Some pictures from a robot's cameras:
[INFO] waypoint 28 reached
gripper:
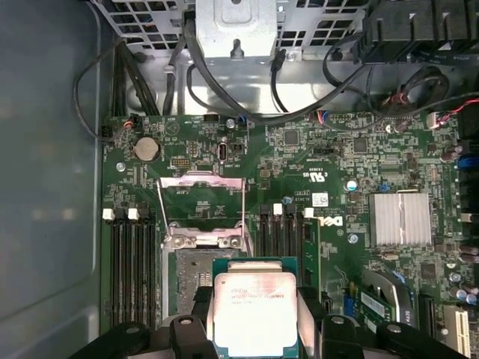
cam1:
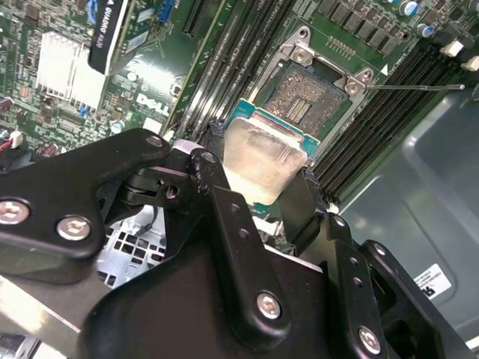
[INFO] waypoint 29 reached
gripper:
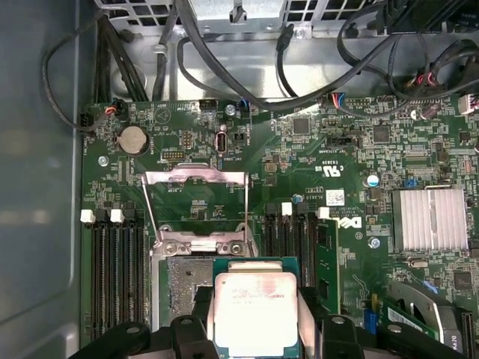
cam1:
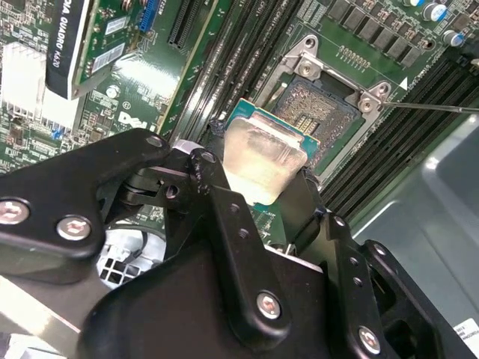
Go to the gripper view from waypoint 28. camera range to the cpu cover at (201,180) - 9.9 inches
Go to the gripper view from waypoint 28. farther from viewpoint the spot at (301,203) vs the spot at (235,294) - the spot at (301,203)
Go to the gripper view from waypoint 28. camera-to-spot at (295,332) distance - 6.0 inches
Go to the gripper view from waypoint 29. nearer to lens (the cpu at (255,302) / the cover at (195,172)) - the cpu
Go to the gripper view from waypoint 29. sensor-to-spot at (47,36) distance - 7.3 inches
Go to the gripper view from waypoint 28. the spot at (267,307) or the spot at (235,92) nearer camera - the spot at (267,307)
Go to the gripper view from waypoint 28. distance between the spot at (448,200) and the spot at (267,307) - 7.6 inches
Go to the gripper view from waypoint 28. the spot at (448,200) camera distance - 9.7 inches
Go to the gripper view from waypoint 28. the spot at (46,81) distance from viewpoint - 7.3 inches
